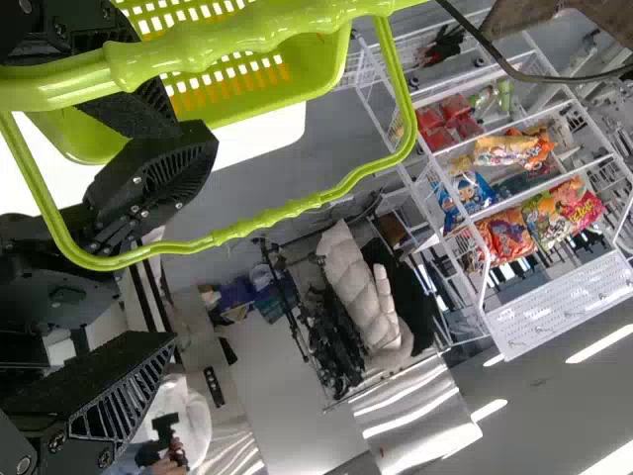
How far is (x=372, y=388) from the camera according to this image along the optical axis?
342.6 centimetres

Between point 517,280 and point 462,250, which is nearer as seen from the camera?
point 462,250

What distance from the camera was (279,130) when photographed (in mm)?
810

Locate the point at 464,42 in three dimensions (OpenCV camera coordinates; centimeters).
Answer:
(73.1, -94.3, 189.5)

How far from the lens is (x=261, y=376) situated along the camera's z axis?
471.1 cm

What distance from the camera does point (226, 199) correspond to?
261.9cm

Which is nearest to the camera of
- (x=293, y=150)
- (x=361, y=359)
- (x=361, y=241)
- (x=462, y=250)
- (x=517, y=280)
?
(x=462, y=250)

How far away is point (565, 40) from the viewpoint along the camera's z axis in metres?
2.518

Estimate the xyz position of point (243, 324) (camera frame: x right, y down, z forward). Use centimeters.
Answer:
(-89.5, 112.6, 484.0)

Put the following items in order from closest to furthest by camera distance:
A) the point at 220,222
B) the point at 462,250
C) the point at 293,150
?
the point at 462,250, the point at 293,150, the point at 220,222

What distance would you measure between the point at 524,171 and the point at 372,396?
101.08 inches

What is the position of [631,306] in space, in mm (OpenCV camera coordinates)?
(5348, 1230, 6513)

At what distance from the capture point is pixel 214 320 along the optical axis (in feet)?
15.033

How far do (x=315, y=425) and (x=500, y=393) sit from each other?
9.528ft

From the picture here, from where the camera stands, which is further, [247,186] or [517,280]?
[517,280]

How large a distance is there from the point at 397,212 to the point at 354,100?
214.1cm

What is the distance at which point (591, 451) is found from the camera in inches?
127.50

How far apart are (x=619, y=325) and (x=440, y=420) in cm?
433.4

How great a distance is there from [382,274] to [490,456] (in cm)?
237.9

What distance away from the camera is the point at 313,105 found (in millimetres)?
2105

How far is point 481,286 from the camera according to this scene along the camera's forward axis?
144.4 cm

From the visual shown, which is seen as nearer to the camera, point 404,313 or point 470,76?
point 470,76

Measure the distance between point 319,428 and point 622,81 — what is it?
4.561 metres
